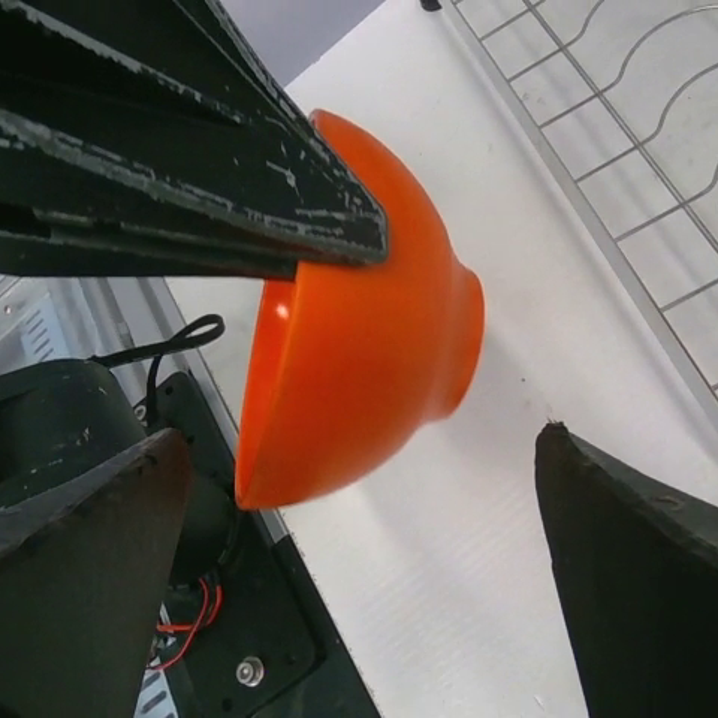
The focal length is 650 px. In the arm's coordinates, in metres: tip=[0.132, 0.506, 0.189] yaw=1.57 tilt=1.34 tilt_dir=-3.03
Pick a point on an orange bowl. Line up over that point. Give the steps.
Orange bowl: pixel (367, 337)
Spot straight below the gripper: (361, 441)
Offset right in the image ≈ 0.009 m
Offset up in the image ≈ 0.018 m
Image right, in the arm's axes = (cos(yaw), sin(yaw)) = (cos(1.57), sin(1.57)) = (0.001, 1.000)
Image up, in the arm's axes = (-sin(yaw), cos(yaw)) = (-1.000, 0.001)
Move = offset right · image right + offset up · image up = 0.009 · (0.001, 1.000) + 0.018 · (-1.000, 0.001) = (-0.018, 0.009) m
Goal = tip + move = (0.132, 0.506) + (-0.018, 0.009) = (0.114, 0.515) m
Length of the move = √((-0.018)² + 0.009²) = 0.02012 m
Lined up already (within 0.02 m)? 0.02012 ≥ 0.02, so no
